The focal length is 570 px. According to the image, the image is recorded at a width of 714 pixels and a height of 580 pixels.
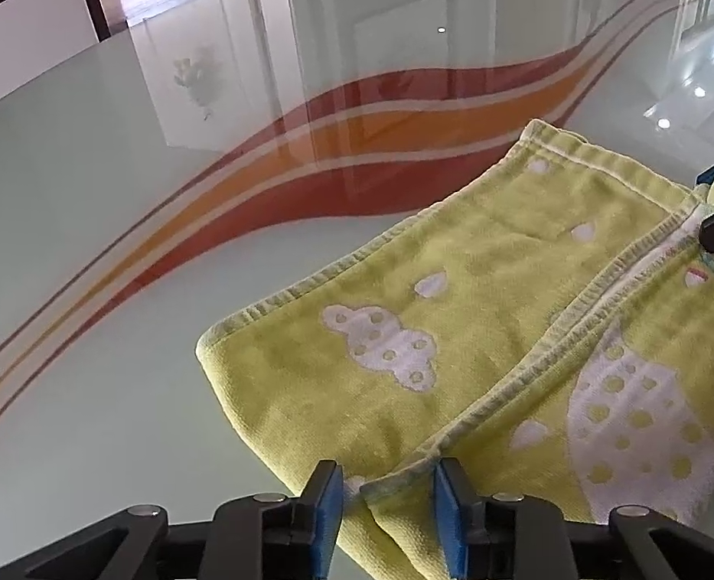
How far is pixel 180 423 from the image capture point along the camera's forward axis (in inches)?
7.92

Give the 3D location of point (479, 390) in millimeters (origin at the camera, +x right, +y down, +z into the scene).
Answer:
(37, 31, 172)

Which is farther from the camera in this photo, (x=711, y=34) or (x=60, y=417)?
(x=711, y=34)

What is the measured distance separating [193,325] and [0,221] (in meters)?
0.18

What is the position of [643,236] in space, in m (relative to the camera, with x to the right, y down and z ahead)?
(0.114, -0.023, 0.210)

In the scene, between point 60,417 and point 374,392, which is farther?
point 60,417

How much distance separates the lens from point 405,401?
17.1 cm

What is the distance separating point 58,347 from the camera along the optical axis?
23.3 centimetres

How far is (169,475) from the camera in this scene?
187 mm

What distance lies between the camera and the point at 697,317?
7.16 inches

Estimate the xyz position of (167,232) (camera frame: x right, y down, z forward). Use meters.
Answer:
(-0.094, -0.029, 0.275)

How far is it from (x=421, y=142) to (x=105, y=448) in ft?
0.71

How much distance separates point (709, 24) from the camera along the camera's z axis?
42.6 centimetres

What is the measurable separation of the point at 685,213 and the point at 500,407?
12.8 centimetres

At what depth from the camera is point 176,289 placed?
0.25 meters

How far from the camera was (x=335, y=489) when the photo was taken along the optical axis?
0.398 ft

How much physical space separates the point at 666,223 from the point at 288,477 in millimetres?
178

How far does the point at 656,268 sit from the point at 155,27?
1.601ft

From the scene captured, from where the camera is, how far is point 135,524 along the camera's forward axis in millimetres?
85

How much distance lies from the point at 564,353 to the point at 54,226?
27.1cm

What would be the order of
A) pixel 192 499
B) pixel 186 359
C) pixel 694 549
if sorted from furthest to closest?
pixel 186 359 > pixel 192 499 > pixel 694 549

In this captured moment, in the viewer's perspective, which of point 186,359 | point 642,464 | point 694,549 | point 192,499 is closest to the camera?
point 694,549

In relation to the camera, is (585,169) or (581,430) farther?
(585,169)
